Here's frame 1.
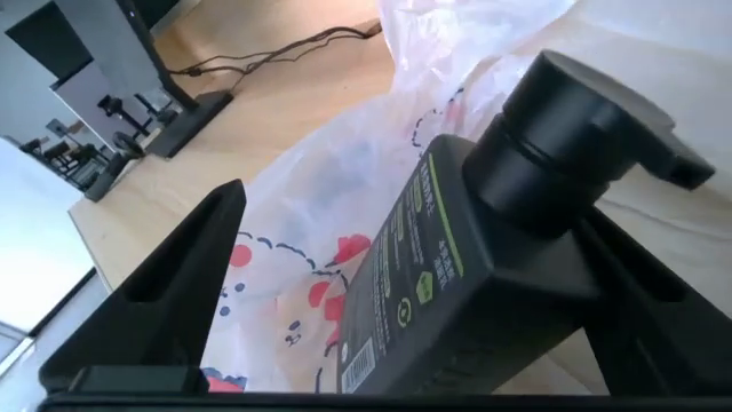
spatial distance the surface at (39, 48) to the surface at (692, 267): 349.9 centimeters.
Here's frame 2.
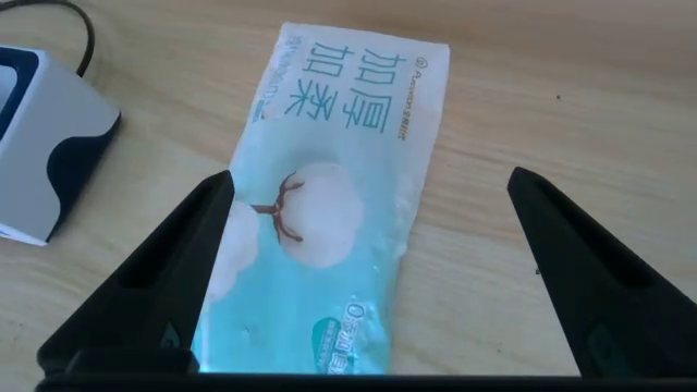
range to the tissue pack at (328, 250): 15.5 centimeters.
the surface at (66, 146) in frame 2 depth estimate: 23.7 centimeters.
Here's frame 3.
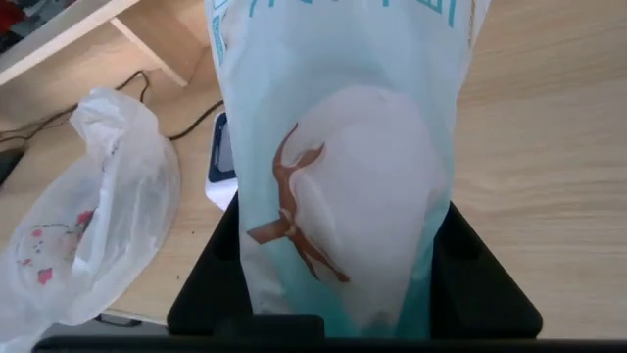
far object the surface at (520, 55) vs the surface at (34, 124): The surface at (34, 124).
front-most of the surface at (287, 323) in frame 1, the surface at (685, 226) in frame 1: The surface at (685, 226) in frame 1.
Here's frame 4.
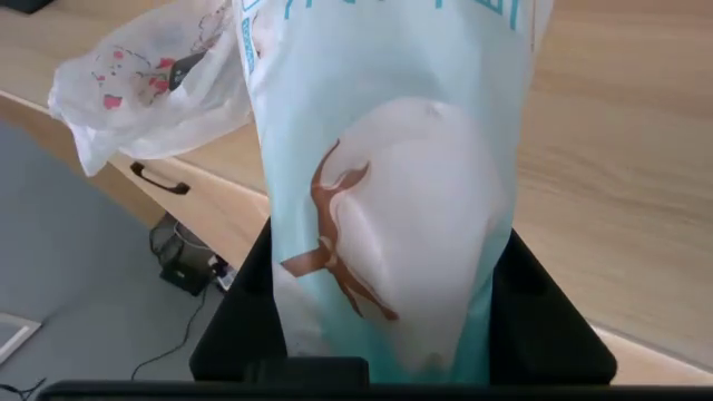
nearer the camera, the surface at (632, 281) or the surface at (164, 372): The surface at (632, 281).
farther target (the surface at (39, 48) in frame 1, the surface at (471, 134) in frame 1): The surface at (39, 48) in frame 1.
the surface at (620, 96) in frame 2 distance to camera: 25.5 centimeters.
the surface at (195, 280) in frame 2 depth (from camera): 8.9 centimeters.
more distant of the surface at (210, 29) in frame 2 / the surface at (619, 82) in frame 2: The surface at (210, 29) in frame 2.
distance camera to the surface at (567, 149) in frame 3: 24.4 centimeters.
